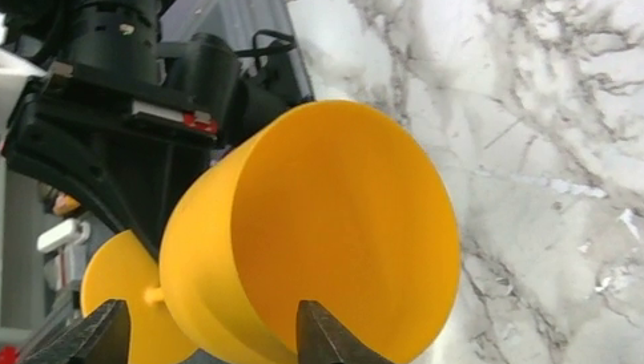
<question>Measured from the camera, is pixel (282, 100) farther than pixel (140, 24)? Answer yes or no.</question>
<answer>Yes</answer>
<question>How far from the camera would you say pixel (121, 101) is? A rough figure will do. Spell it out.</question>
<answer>Twenty-nine centimetres</answer>
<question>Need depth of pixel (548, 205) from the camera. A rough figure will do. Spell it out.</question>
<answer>Thirty-eight centimetres</answer>
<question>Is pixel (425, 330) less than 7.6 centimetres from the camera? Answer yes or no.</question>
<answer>No</answer>
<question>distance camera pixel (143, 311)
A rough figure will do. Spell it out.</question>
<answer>Twenty-eight centimetres</answer>
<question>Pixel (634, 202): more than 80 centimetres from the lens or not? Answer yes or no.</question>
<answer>No</answer>
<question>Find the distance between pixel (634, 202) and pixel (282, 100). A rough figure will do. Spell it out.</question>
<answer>Thirty-two centimetres</answer>
